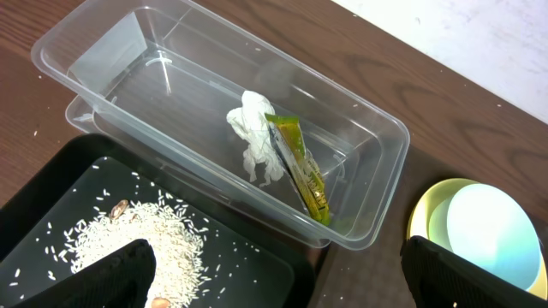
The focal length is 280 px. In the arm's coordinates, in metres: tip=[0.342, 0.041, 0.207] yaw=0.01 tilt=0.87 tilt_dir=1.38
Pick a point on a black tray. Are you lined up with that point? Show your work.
Black tray: at (48, 202)
Spot straight below the gripper: (226, 262)
Gap right in the picture ≈ -0.179 m
Gap up in the picture ≈ 0.053 m
Picture right, in the arm's axes = (cos(yaw), sin(yaw)) = (cos(0.01), sin(0.01)) = (1.000, 0.010)
Picture up, in the arm's axes = (-sin(yaw), cos(yaw)) = (-0.010, 1.000)
Move = gap right × picture right + gap up × picture up = -0.179 × (1.000, 0.010) + 0.053 × (-0.010, 1.000) = (-0.180, 0.051) m
New position = tip + move = (0.342, 0.041) + (-0.180, 0.051) = (0.162, 0.092) m
Length of the move = √((-0.180)² + 0.051²) = 0.187 m
Lined up (within 0.02 m)? 0.187 ≥ 0.02, so no
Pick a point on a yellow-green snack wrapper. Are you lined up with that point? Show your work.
Yellow-green snack wrapper: at (284, 128)
Spot straight below the gripper: (226, 262)
Gap right in the picture ≈ 0.049 m
Gap up in the picture ≈ 0.141 m
Picture right, in the arm's axes = (cos(yaw), sin(yaw)) = (cos(0.01), sin(0.01)) = (1.000, 0.010)
Picture up, in the arm's axes = (-sin(yaw), cos(yaw)) = (-0.010, 1.000)
Move = gap right × picture right + gap up × picture up = 0.049 × (1.000, 0.010) + 0.141 × (-0.010, 1.000) = (0.048, 0.141) m
New position = tip + move = (0.342, 0.041) + (0.048, 0.141) = (0.390, 0.182) m
Length of the move = √(0.048² + 0.141²) = 0.149 m
Lined up (within 0.02 m)? 0.149 ≥ 0.02, so no
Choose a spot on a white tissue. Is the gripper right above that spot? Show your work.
White tissue: at (246, 119)
Spot straight below the gripper: (226, 262)
Gap right in the picture ≈ 0.006 m
Gap up in the picture ≈ 0.150 m
Picture right, in the arm's axes = (cos(yaw), sin(yaw)) = (cos(0.01), sin(0.01)) = (1.000, 0.010)
Picture up, in the arm's axes = (-sin(yaw), cos(yaw)) = (-0.010, 1.000)
Move = gap right × picture right + gap up × picture up = 0.006 × (1.000, 0.010) + 0.150 × (-0.010, 1.000) = (0.005, 0.150) m
New position = tip + move = (0.342, 0.041) + (0.005, 0.150) = (0.347, 0.191) m
Length of the move = √(0.005² + 0.150²) = 0.150 m
Lined up (within 0.02 m)? 0.150 ≥ 0.02, so no
